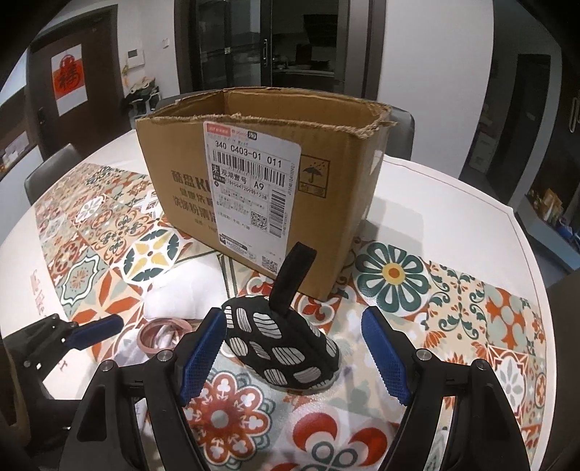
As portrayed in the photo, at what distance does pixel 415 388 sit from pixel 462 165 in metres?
1.390

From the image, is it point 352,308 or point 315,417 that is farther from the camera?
point 352,308

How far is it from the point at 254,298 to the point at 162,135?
15.5 cm

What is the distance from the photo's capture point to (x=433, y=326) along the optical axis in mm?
179

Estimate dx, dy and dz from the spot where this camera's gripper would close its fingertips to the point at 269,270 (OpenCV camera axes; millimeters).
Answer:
(-23, -18, 74)

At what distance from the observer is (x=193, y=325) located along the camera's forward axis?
17.4 centimetres

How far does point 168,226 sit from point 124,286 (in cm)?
10.2

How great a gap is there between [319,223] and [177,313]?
138 mm

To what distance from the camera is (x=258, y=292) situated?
0.207 meters

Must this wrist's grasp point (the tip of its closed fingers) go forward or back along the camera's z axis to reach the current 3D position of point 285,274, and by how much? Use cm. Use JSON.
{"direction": "back", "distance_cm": 2.5}

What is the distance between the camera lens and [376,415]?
13.0 cm

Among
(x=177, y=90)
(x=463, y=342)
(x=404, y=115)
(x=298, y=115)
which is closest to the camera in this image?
(x=463, y=342)

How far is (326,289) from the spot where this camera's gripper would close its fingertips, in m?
0.059

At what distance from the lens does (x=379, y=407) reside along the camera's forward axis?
0.441 feet

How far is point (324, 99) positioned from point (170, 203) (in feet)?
0.666

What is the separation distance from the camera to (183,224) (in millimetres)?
236

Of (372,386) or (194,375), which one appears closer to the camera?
(194,375)

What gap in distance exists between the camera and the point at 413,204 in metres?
0.313

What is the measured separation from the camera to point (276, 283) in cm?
10.6

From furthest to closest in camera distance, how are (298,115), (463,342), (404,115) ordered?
(404,115), (298,115), (463,342)

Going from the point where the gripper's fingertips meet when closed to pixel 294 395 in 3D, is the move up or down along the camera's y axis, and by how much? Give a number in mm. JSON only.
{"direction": "down", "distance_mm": 75}

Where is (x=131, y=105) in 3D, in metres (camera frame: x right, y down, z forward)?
(-1.519, -1.350, 1.342)

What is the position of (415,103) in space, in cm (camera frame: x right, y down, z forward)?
(64.3, -76.9, 86.2)

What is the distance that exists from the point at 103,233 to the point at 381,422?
42.7cm

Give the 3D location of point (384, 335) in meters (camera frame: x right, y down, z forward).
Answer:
(0.040, 0.038, 0.088)

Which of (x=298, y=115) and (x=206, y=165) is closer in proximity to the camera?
(x=206, y=165)

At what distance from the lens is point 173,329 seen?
17.4 centimetres
